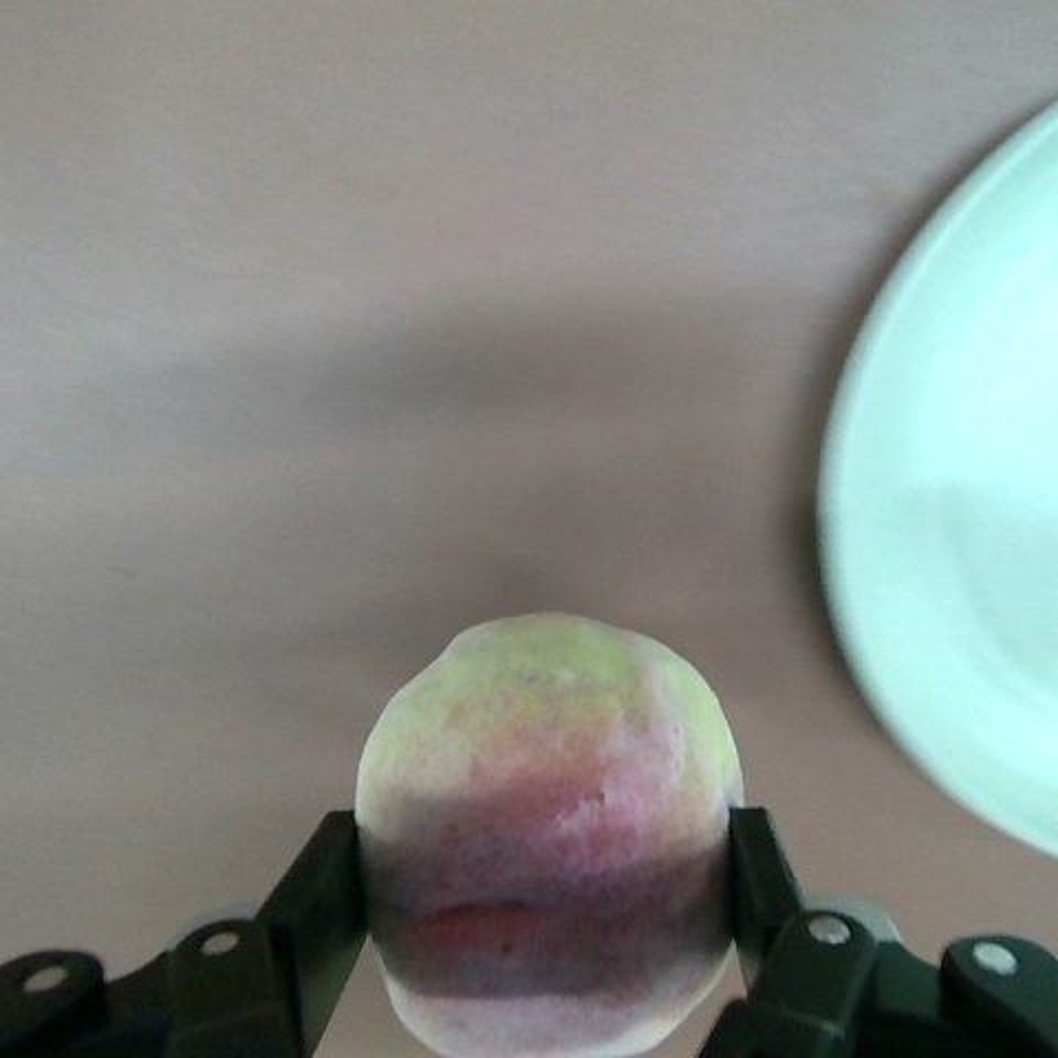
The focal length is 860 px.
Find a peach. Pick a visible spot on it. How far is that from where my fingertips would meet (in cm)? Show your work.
Where the fingertips would meet: pixel (548, 843), depth ≈ 16.4 cm
Peach: pixel (552, 772), depth ≈ 12.8 cm
Forward = object depth - fingertip depth = 12.8 - 16.4 = -3.6 cm
Right of the fingertips ≈ 0.3 cm
Down from the fingertips ≈ -2.4 cm
Distance = sqrt(forward^2 + right^2 + down^2) = sqrt((-3.6)^2 + 0.3^2 + (-2.4)^2) = 4.3 cm
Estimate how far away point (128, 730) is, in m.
0.308
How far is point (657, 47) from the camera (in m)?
0.222
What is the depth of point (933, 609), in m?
0.245
